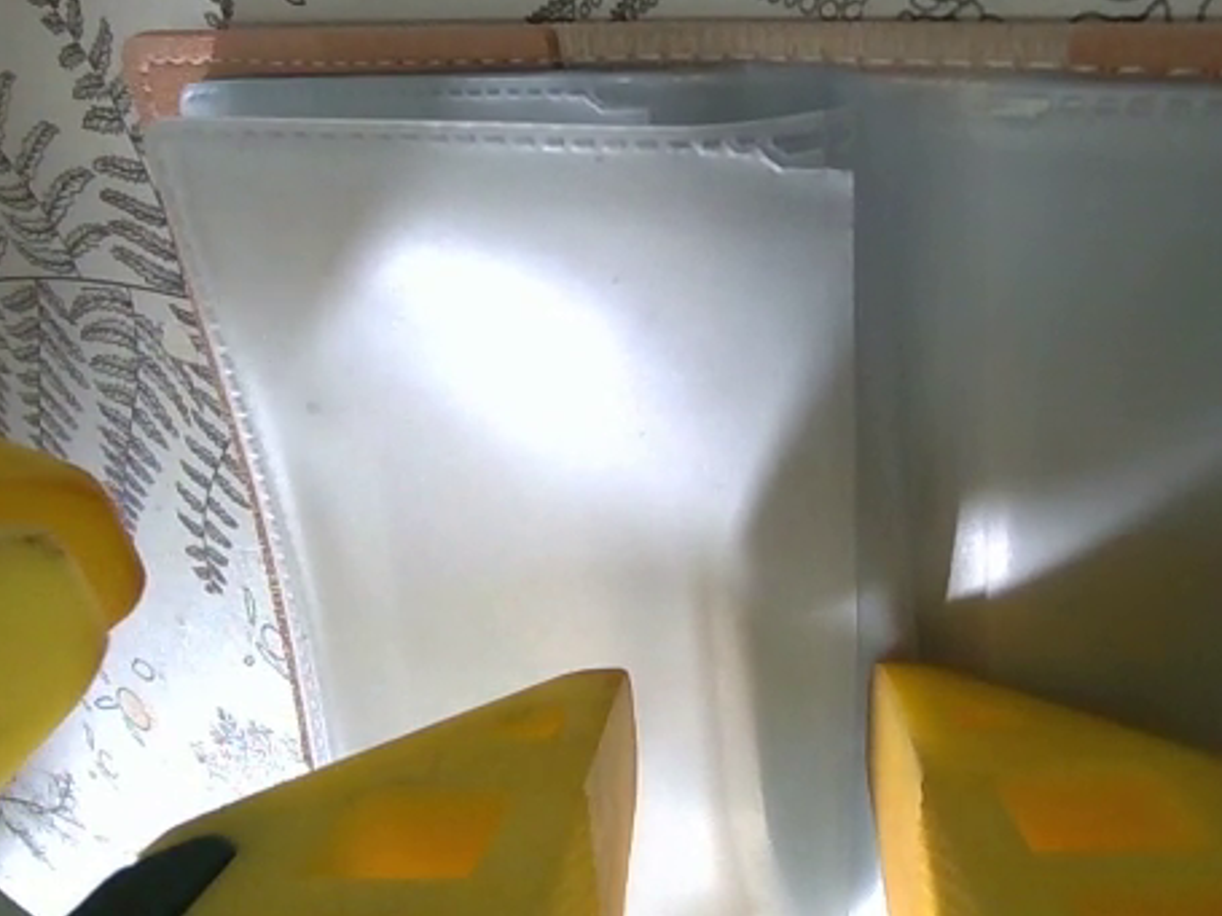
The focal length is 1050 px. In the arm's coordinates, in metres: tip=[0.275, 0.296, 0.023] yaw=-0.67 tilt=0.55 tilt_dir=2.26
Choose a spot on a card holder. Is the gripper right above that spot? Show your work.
Card holder: pixel (1140, 345)
Spot straight below the gripper: (792, 676)
Offset right in the picture: about 0.027 m
Offset up in the picture: about 0.037 m
Picture right, in the arm's axes = (cos(yaw), sin(yaw)) = (cos(-0.67), sin(-0.67)) = (0.784, -0.621)
Picture up, in the arm's axes = (-sin(yaw), cos(yaw)) = (0.621, 0.784)
Move = offset right * picture right + offset up * picture up = 0.027 * (0.784, -0.621) + 0.037 * (0.621, 0.784) = (0.044, 0.012) m
Goal = tip + move = (0.275, 0.296) + (0.044, 0.012) = (0.319, 0.308) m
Length of the move = sqrt(0.044^2 + 0.012^2) = 0.046 m
Lined up (within 0.02 m)? 0.046 >= 0.02, so no
